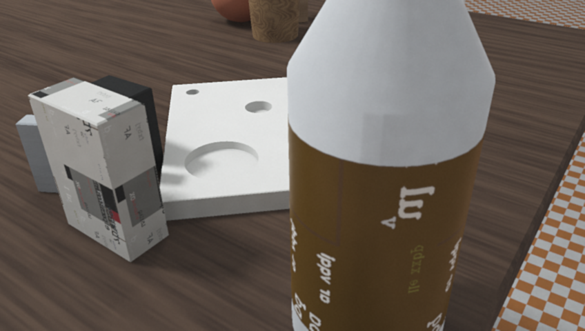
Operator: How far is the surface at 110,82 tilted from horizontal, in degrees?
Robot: 0
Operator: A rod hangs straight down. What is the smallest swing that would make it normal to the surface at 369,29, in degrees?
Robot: 60
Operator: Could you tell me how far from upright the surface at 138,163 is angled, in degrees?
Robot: 0
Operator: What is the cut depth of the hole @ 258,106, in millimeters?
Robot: 7
